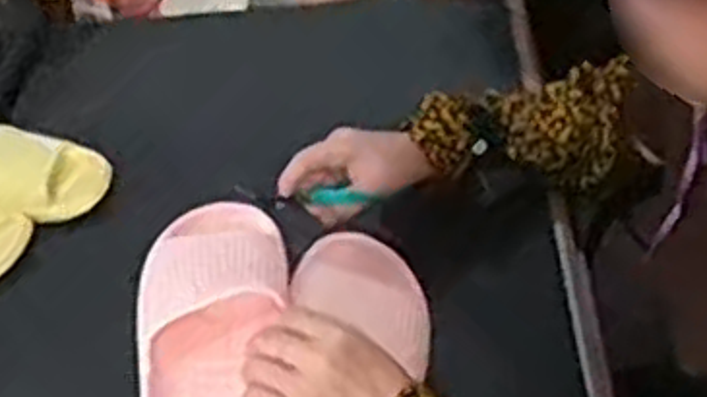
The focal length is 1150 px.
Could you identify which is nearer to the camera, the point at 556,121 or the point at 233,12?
the point at 556,121

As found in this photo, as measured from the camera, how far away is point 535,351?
3.164 ft

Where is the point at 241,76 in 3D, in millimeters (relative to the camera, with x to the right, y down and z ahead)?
(-141, -153, 1447)

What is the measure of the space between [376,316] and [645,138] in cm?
37.9

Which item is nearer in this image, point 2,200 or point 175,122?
point 2,200

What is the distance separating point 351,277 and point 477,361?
7.45 inches

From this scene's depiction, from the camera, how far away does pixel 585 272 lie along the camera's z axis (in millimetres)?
1016

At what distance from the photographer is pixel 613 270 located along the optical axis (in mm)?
1027

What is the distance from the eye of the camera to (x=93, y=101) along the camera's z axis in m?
1.453

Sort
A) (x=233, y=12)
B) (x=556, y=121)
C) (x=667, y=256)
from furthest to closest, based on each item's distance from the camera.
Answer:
1. (x=233, y=12)
2. (x=556, y=121)
3. (x=667, y=256)

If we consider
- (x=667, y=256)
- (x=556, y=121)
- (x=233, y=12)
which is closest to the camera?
(x=667, y=256)

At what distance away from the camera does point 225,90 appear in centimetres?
145.7

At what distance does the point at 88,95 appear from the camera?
1.450 meters

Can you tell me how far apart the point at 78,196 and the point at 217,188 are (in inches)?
16.31

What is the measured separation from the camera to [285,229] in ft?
3.032

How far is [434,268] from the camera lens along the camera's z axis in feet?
3.208

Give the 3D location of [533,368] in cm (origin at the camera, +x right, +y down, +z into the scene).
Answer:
(15.0, 14.2, 96.0)

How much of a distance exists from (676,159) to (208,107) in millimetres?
628

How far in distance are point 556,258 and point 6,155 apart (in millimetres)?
522

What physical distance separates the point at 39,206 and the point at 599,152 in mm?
519

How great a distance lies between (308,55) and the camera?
56.84 inches

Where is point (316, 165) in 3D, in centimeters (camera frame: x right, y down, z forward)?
(-3.1, -2.7, 95.6)

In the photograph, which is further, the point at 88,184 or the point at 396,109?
the point at 396,109
